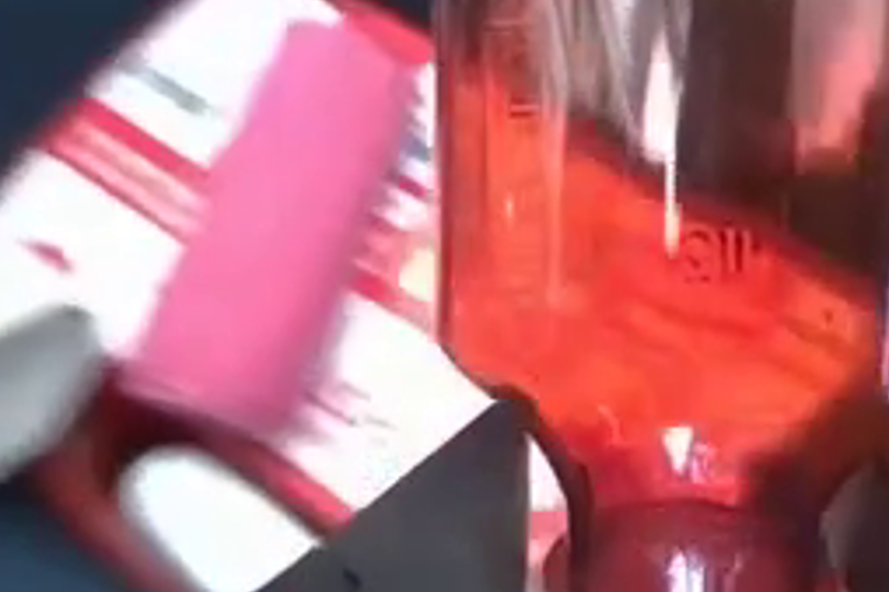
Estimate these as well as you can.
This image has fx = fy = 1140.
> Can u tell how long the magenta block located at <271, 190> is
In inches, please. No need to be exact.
5 inches
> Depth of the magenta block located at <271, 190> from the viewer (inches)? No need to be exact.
12 inches
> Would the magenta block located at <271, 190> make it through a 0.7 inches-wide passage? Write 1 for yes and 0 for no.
0
